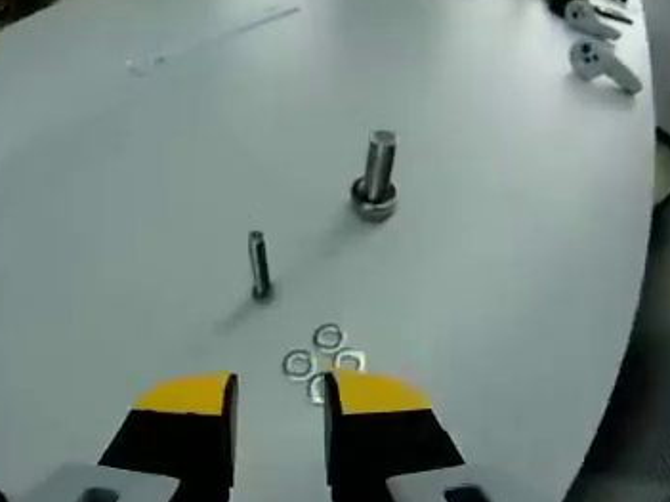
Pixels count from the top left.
closest to cam between point [21, 409] and point [565, 319]?
A) point [21, 409]
B) point [565, 319]
A
i need the depth for point [245, 373]
A) 44.5 cm
B) 22.7 cm
C) 87.1 cm
B
Compute the depth of point [430, 354] in camera coordinates.
A) 24.1 cm
B) 7.2 cm
C) 13.2 cm
A
Is the gap between the camera and point [579, 386] smaller than 60 cm?
A) No
B) Yes
B
